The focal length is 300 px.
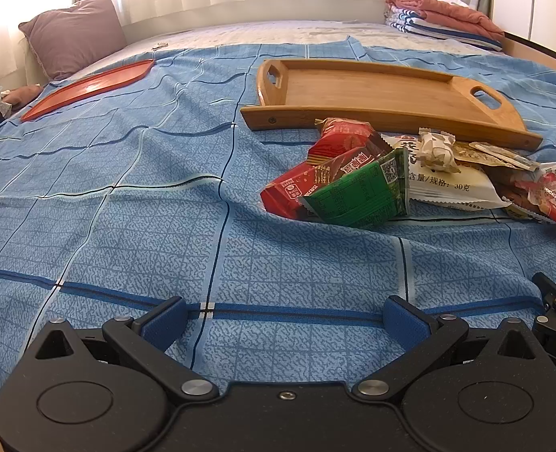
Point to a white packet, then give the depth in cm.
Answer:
(450, 183), 18.5 cm

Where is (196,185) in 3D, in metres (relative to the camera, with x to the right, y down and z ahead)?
(-0.063, -0.031, 0.227)

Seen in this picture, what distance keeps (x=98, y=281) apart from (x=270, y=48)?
656 mm

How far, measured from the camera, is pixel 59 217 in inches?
8.54

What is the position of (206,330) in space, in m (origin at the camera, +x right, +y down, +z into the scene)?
(-0.037, 0.053, 0.144)

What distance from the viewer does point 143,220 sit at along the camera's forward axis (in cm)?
20.4

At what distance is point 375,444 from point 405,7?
1641mm

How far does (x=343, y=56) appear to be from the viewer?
571mm

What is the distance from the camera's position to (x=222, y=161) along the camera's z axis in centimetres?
26.1

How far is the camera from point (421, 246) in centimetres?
16.3

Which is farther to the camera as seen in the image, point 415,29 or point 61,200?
point 415,29

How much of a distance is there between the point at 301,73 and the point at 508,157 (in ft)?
1.155

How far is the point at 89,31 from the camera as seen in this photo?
0.988 m

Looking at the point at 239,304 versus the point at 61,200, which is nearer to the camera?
the point at 239,304

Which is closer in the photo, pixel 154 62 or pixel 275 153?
pixel 275 153

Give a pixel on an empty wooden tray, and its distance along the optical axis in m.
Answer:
(369, 91), 0.390 m

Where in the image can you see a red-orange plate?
(88, 89)

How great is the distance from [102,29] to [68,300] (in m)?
1.567

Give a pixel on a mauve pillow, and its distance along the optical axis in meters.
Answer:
(72, 34), 0.889 meters

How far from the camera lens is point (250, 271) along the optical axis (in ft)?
0.556

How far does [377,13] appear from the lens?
1.280 meters

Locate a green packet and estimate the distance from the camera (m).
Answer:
(361, 195), 0.180 m
